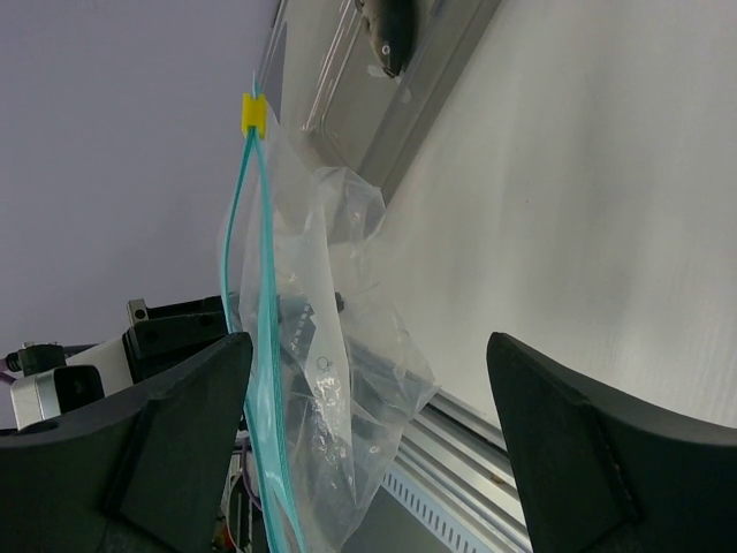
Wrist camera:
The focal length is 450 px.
What is the distance between the camera and the surface at x=204, y=135 (inches)?
Answer:
about 30.0 inches
camera to the surface at x=582, y=191 distance pls
Use inches.
Answer:
about 14.4 inches
The surface at x=312, y=100 vs the surface at x=556, y=59: is the first one nearer the camera?
Answer:
no
Please identify which of the surface at x=434, y=69 and the surface at x=539, y=419 is nearest the camera.
Answer:
the surface at x=539, y=419
the depth at the surface at x=693, y=23 (inches)?
Answer:
about 11.8 inches
